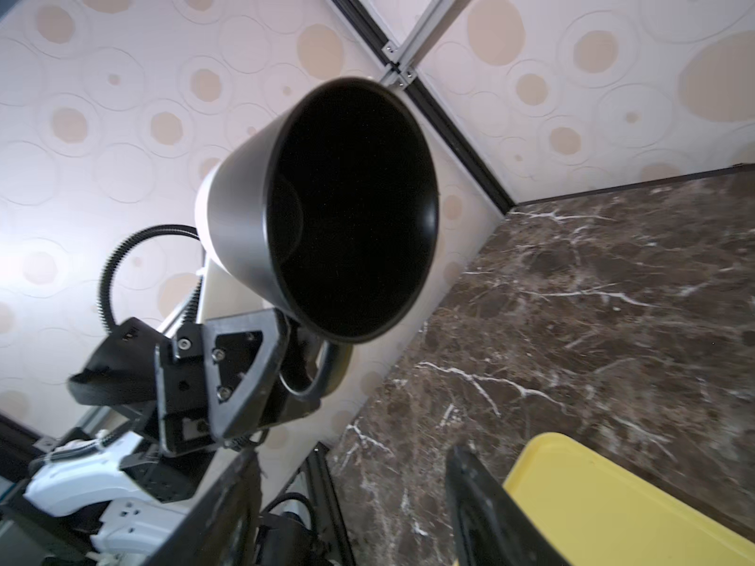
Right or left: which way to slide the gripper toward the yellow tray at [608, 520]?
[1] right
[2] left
1
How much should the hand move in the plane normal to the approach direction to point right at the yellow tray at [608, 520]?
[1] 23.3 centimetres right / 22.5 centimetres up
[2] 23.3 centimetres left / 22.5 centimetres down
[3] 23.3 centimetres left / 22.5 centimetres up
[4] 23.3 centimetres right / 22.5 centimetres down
4
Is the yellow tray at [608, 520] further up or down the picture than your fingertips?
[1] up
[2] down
2
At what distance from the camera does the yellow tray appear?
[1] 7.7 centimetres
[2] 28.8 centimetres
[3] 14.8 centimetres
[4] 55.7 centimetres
2
